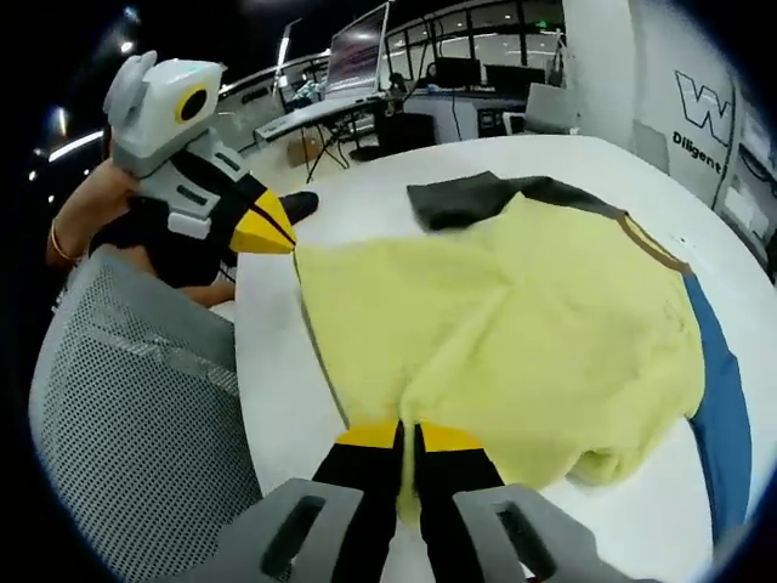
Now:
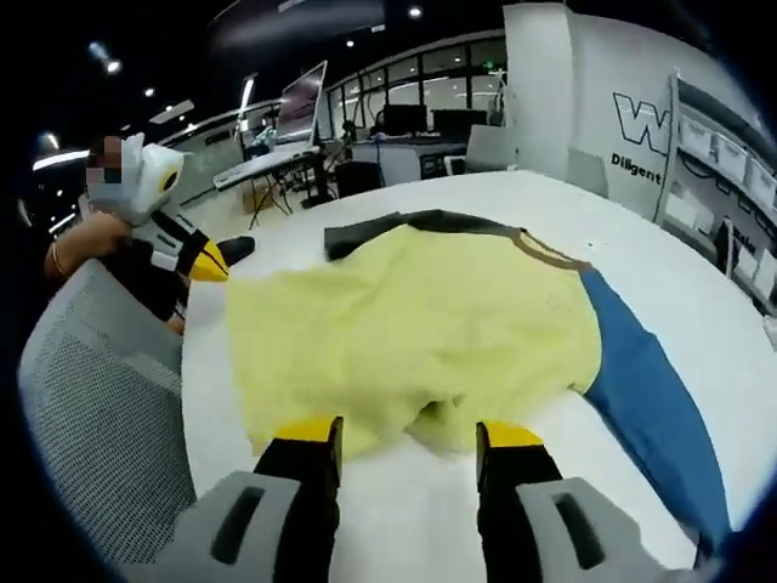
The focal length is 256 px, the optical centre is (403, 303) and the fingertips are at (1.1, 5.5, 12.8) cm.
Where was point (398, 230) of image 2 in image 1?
[517, 198]
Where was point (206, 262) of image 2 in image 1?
[258, 225]
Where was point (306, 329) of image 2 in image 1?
[416, 319]
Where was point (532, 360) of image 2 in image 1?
[659, 381]
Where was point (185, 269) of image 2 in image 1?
[223, 236]
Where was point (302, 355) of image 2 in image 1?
[413, 352]
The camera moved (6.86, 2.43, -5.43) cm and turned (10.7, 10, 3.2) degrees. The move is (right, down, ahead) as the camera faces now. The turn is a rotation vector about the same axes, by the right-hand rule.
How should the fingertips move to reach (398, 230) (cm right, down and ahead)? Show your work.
In image 1: (517, 198)
Lens distortion: too large to triangulate
Depth ≈ 33.2 cm
Right of the camera ≈ -0.6 cm
Down from the camera ≈ -9.8 cm
Offset = (right, down, depth) - fingertips = (-0.6, -9.8, 33.2) - (1.1, 5.5, 12.8) = (-1.7, -15.3, 20.4) cm
Between the fingers? no
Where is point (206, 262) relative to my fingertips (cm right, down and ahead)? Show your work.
In image 1: (258, 225)
Lens distortion: too large to triangulate
Depth ≈ 21.4 cm
Right of the camera ≈ -21.2 cm
Down from the camera ≈ -4.4 cm
Offset = (right, down, depth) - fingertips = (-21.2, -4.4, 21.4) - (1.1, 5.5, 12.8) = (-22.3, -9.9, 8.6) cm
Between the fingers? no
